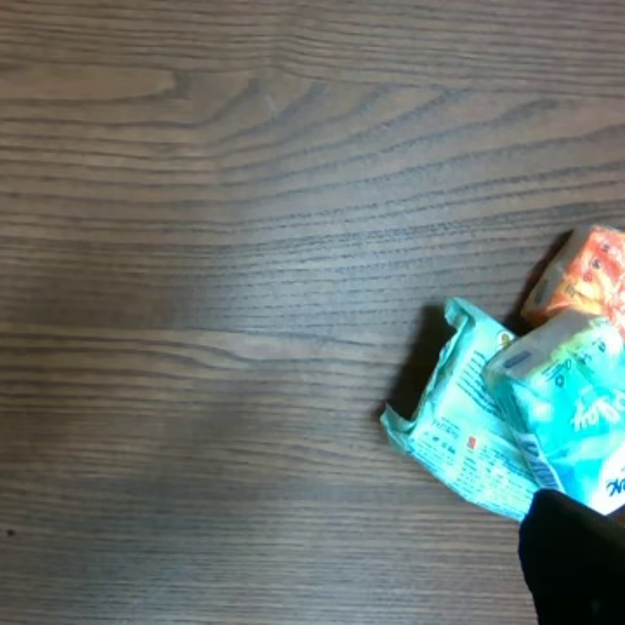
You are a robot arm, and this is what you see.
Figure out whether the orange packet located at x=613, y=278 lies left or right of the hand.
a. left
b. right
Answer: b.
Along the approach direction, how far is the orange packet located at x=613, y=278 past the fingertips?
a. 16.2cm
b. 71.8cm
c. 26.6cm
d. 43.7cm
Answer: a.
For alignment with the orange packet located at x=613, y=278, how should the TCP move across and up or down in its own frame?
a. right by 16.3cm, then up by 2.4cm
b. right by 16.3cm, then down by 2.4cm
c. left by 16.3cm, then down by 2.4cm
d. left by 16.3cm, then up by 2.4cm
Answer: b.
